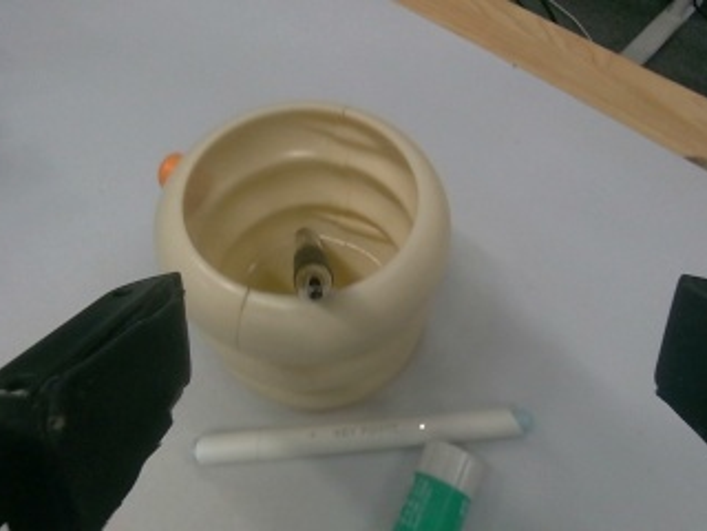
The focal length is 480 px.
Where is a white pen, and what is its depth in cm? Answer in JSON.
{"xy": [275, 443], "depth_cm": 20.3}
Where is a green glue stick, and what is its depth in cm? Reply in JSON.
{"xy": [449, 472], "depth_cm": 18.8}
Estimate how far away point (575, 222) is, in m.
0.278
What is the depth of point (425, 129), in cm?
30.9
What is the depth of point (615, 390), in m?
0.231
